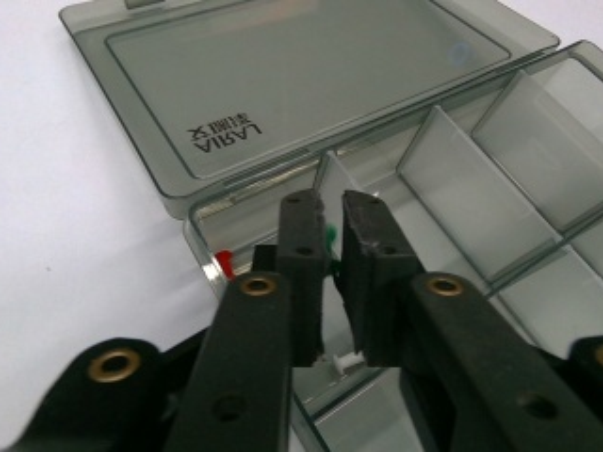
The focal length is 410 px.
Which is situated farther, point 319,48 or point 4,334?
point 319,48

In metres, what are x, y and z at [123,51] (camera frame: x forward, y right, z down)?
(0.185, -0.081, -0.079)

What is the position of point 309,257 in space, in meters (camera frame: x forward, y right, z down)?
(0.080, 0.002, 0.006)

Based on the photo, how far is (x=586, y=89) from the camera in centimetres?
18.6

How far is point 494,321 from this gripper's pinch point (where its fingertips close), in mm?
53

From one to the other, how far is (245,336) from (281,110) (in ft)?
0.446

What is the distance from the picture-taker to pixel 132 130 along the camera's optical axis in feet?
0.528

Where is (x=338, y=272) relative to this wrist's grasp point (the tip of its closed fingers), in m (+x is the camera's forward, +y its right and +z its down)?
(-0.010, -0.001, 0.009)

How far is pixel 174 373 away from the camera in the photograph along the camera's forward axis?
6.7cm

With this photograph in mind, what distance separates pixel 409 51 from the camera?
211mm

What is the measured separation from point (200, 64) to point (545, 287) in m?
0.170

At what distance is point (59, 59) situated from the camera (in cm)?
18.9

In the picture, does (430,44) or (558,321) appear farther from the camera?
(430,44)

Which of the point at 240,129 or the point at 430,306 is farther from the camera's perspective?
the point at 240,129

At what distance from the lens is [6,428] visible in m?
0.119

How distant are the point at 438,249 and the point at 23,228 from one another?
158mm

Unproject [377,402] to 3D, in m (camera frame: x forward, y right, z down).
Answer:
(0.135, 0.025, 0.059)

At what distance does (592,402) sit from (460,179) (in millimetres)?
105

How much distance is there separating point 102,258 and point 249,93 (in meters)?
0.094

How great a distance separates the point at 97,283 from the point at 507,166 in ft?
0.590

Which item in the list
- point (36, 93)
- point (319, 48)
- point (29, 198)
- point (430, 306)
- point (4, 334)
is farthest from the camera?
point (319, 48)

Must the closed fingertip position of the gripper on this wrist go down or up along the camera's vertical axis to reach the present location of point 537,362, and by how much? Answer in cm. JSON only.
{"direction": "down", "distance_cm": 1.7}

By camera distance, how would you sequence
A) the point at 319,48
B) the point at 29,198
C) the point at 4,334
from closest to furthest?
1. the point at 4,334
2. the point at 29,198
3. the point at 319,48

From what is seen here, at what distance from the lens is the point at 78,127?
0.567 ft

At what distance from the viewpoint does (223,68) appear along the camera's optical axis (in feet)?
0.627

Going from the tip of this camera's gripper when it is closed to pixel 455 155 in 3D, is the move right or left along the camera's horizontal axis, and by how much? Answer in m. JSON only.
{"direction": "right", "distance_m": 0.046}

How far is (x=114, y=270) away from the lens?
5.74 inches
